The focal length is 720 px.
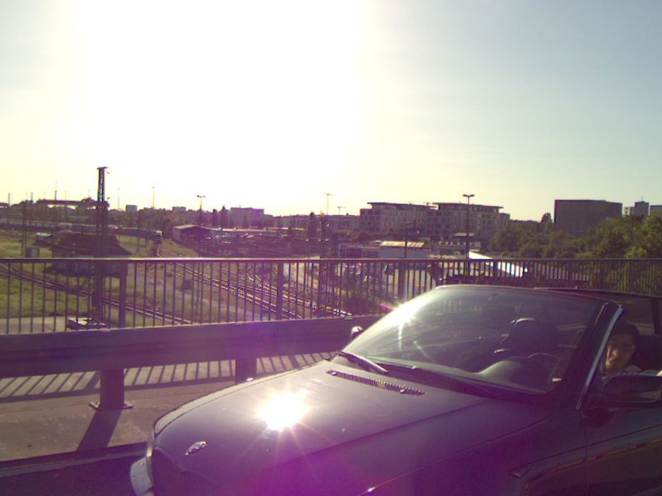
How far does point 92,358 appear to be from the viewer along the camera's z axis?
5547 mm

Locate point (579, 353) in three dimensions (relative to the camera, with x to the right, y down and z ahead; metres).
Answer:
(1.69, 0.70, 5.21)

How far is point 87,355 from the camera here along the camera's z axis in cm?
554

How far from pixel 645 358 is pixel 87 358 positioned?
390cm

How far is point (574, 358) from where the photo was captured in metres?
5.15

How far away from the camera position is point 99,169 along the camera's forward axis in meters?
63.9

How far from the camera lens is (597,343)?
5048 millimetres

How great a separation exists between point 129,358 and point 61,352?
56 centimetres

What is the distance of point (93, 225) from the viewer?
6372 centimetres

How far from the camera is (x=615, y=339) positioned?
5.01 m

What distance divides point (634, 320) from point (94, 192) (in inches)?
2499

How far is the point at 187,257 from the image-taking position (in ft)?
30.4

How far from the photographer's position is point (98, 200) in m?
64.0

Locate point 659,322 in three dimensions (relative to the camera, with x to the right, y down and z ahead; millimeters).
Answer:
(2147, 470, 5039)

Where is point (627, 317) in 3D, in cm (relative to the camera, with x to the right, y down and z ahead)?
(199, 45, 514)
